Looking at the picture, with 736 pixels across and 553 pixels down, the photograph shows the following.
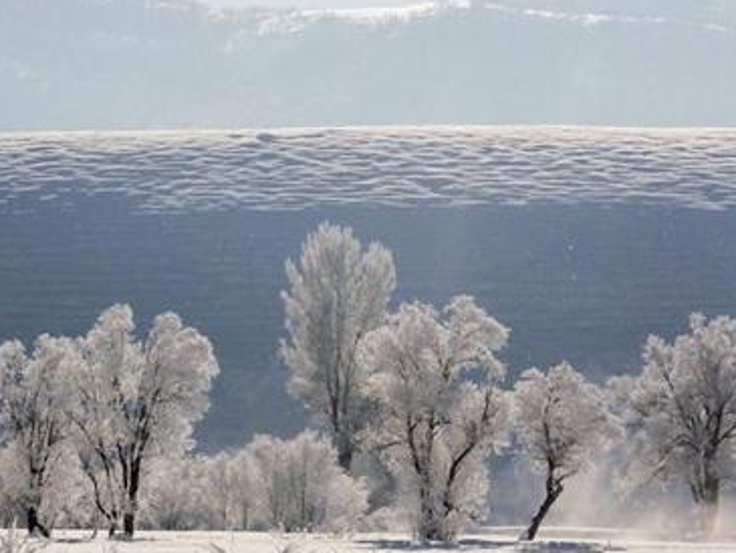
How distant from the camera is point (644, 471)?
53302mm

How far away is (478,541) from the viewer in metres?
45.7

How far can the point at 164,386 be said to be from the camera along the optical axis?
49338 millimetres

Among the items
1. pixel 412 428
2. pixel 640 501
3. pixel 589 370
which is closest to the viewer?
pixel 412 428

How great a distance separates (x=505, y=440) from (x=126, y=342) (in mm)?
12044

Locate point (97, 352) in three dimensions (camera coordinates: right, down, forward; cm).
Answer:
(-836, 235, 4895)

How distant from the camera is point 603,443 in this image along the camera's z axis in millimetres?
49191

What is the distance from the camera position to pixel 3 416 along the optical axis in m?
46.8

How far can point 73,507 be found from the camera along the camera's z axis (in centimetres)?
4690

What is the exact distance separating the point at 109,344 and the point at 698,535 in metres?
19.9

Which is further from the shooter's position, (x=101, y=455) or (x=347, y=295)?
(x=347, y=295)

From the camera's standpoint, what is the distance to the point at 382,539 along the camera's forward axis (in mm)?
43533

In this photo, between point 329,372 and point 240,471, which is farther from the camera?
point 329,372

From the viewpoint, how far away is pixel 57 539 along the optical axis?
1627 inches

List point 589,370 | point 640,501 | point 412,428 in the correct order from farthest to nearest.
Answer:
point 589,370, point 640,501, point 412,428

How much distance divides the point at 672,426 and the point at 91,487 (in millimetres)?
19168

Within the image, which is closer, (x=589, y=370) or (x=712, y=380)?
(x=712, y=380)

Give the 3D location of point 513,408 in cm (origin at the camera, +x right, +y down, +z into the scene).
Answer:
(429, 391, 4762)

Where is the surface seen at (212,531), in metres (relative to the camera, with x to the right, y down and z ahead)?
(-4.68, 7.69, 47.97)

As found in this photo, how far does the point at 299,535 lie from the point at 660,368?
698 inches

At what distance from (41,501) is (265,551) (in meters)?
12.6

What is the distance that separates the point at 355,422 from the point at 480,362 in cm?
1410

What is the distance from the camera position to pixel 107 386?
48.8 meters
